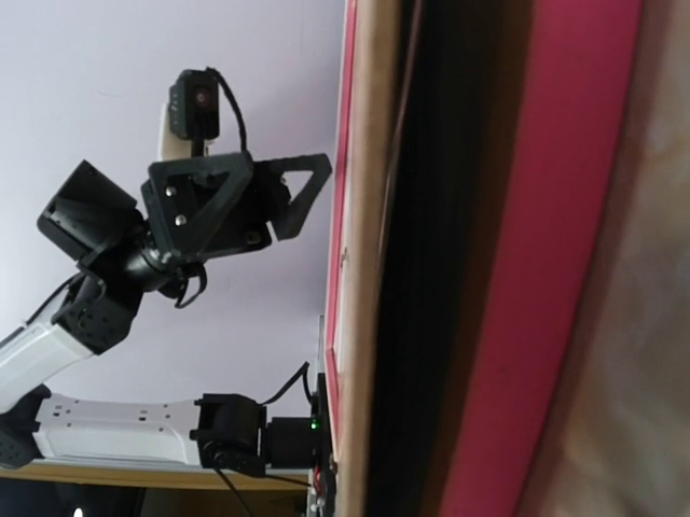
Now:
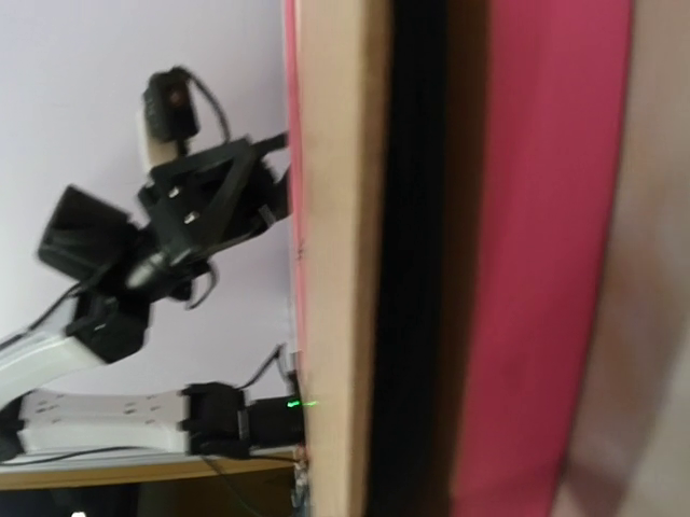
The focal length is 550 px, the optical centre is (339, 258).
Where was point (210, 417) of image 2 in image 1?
[229, 430]
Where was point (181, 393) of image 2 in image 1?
[198, 402]
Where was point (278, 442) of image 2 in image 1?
[294, 463]
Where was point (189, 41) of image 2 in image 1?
[248, 44]
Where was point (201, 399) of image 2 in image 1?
[216, 409]
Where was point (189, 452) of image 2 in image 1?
[202, 464]
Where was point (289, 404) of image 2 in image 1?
[312, 425]
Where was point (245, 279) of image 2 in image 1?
[279, 293]
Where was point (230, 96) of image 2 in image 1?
[283, 104]
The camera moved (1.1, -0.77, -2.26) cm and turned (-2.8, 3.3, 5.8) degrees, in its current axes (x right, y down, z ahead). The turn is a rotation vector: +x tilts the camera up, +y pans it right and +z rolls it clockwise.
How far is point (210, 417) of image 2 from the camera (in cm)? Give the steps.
Same point in image 1: (229, 430)
Lens distortion: small
With the camera's turn undone = (229, 430) rotated by (2.8, -3.3, -5.8) degrees = (214, 415)
Disparity in x = 214 - 210 = 4 px, too small to triangulate
Estimated depth ≈ 62.1 cm
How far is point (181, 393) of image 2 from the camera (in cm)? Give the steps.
Same point in image 1: (198, 402)
Lens distortion: small
With the camera's turn undone = (198, 402) rotated by (2.8, -3.3, -5.8) degrees = (180, 391)
Disparity in y = 391 - 393 = -2 px, too small to triangulate
Estimated depth ≈ 64.0 cm
